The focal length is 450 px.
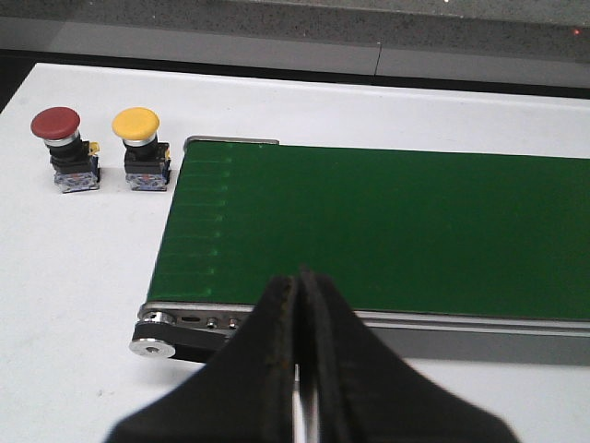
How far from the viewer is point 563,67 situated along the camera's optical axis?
531 mm

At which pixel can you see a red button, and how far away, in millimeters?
(55, 125), 375 millimeters

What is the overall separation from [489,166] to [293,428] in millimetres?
352

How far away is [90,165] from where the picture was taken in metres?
0.410

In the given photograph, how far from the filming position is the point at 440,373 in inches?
13.15

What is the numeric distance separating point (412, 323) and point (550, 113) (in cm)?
37.6

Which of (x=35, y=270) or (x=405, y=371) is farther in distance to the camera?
(x=35, y=270)

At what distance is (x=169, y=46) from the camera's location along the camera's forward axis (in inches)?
21.11

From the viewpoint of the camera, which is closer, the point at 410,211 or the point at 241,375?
the point at 241,375

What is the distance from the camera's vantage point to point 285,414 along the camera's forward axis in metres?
0.066

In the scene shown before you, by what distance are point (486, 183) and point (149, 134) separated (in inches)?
10.98

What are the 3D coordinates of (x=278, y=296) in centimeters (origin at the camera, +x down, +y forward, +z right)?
(2.2, 10.3, -0.4)

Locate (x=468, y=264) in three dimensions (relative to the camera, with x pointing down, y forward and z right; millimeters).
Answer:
(44, 316, 120)

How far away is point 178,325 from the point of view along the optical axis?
0.952ft

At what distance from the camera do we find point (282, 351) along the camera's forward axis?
0.078m

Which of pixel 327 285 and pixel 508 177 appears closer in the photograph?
pixel 327 285

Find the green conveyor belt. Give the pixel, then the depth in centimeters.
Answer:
[387, 232], 33.1 centimeters

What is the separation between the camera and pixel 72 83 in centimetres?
53.0

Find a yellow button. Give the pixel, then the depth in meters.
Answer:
(136, 125), 0.381 meters

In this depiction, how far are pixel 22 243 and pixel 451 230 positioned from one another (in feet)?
1.153
